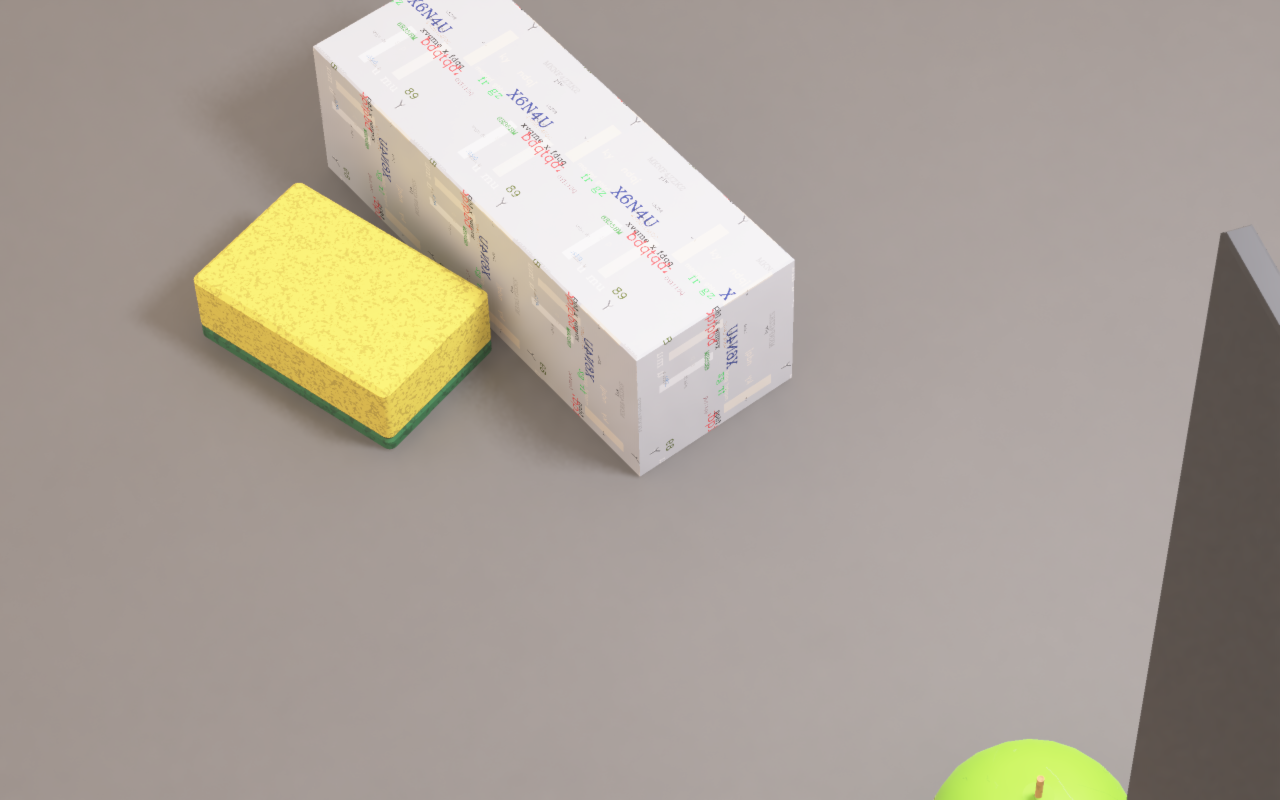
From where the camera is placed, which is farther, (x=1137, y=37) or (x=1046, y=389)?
(x=1137, y=37)

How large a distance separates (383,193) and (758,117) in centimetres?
15.6

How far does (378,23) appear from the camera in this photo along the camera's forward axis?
4.562 feet

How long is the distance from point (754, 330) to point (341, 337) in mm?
152

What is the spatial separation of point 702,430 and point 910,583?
3.93 inches

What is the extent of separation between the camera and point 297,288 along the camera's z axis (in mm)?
1358

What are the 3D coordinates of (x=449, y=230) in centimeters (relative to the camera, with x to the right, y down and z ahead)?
(-7.1, -6.3, 137.0)

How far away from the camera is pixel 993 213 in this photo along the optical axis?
141.9cm

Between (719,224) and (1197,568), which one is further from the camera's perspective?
(719,224)

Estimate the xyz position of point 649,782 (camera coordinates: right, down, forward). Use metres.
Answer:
(0.003, 0.132, 1.264)

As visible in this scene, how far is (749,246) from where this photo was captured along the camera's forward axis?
4.330ft

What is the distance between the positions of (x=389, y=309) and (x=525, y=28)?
0.406 ft

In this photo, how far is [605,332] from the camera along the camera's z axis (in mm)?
1299

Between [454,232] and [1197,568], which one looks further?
[454,232]

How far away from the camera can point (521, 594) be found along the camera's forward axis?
1.314 meters

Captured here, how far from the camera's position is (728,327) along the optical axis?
1316mm

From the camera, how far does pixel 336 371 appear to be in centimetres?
133.7
